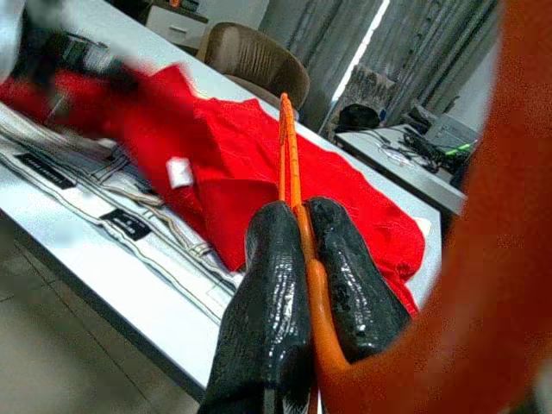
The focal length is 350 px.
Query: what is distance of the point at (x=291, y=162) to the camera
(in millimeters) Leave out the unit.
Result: 130
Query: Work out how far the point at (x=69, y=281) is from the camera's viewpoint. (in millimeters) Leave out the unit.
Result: 249
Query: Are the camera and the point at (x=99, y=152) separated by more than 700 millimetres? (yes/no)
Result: no
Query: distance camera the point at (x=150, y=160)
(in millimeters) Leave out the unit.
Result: 316
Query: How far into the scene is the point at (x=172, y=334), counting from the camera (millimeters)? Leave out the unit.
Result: 238
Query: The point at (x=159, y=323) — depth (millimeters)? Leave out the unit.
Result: 240
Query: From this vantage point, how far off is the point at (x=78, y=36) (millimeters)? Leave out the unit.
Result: 258
